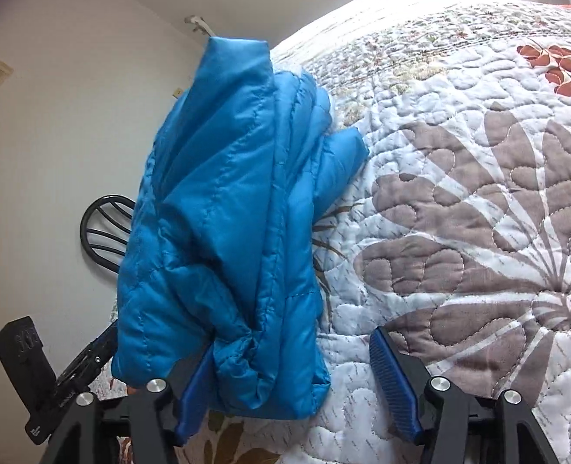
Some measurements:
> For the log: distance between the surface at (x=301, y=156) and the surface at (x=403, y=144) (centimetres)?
Around 6.9 centimetres.
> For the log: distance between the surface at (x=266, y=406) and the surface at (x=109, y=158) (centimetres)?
Around 142.3 centimetres.
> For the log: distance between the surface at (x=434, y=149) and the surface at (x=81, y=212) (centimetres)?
Around 134.1 centimetres.
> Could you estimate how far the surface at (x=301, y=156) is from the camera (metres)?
Depth: 0.137 metres.
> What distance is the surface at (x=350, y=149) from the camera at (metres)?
The surface at (x=350, y=149) sits about 0.157 metres away.
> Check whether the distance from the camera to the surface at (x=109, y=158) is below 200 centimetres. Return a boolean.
true
